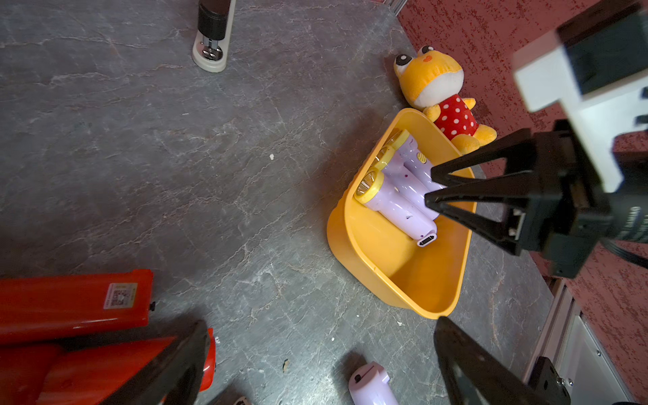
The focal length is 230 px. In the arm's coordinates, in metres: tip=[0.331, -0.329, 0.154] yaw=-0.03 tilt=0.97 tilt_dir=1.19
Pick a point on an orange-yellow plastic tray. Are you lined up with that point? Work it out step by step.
Orange-yellow plastic tray: pixel (412, 276)
Going straight down, the gripper lands at: (253, 318)
Gap right in the picture ~ 0.199 m
Gap up in the picture ~ 0.045 m
Picture right, in the arm's axes = (cos(yaw), sin(yaw)) = (cos(-0.03), sin(-0.03)) = (1.000, -0.030)
Picture up, in the arm's axes = (-sin(yaw), cos(yaw)) = (0.030, 1.000)
Move = gap right * picture right + gap up * picture up = 0.199 * (1.000, -0.030) + 0.045 * (0.030, 1.000) = (0.200, 0.039) m
New position = tip + move = (0.331, -0.329) + (0.200, 0.039) = (0.531, -0.290) m
Distance to move = sqrt(0.200**2 + 0.039**2) = 0.204 m
Lined up (within 0.02 m)? 0.204 >= 0.02, so no
